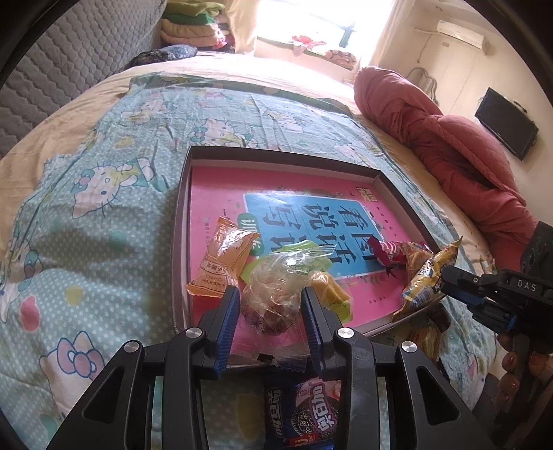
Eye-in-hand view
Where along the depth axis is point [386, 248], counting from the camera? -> 20.1 cm
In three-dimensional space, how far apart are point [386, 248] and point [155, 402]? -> 23.9 cm
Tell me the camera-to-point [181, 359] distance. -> 6.1 cm
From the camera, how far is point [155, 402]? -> 8.5 cm
